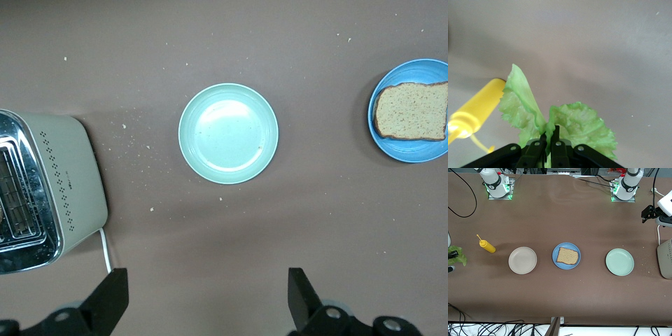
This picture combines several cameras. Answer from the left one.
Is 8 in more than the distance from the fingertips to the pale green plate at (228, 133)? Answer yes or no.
No.
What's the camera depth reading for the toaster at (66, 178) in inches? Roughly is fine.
18 in.
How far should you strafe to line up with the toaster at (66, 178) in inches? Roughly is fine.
Left 10 in.
